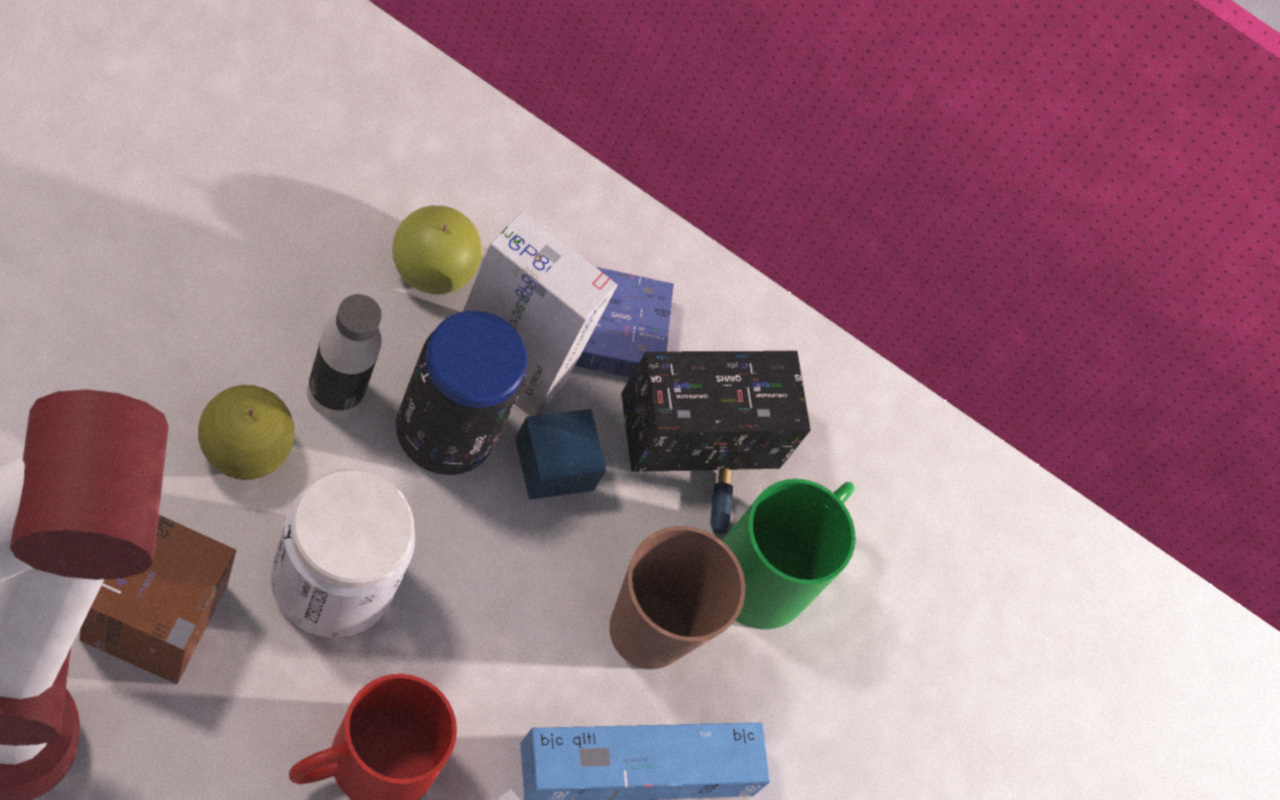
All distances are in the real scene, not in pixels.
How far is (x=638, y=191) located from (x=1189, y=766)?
62.1cm

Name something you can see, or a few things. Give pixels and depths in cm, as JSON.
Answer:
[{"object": "jar", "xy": [342, 553], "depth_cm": 146.2}]

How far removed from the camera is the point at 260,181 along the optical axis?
1689mm

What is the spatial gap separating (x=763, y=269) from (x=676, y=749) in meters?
0.658

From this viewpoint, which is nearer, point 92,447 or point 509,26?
point 92,447

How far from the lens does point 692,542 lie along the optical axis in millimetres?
1555

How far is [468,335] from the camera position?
60.11 inches

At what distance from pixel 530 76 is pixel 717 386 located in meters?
0.537

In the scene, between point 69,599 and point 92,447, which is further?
point 69,599

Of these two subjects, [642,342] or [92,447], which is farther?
[642,342]

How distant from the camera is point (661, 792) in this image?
1548 mm

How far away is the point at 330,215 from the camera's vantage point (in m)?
1.692

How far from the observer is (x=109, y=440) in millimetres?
1043

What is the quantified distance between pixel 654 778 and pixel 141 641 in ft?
1.188

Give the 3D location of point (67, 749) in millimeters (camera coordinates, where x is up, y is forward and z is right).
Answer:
(-229, 1443, -375)

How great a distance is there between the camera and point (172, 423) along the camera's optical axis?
1591 mm

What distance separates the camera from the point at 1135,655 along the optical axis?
1712 mm

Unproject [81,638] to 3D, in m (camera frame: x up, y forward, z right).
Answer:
(-0.163, 1.503, -0.381)
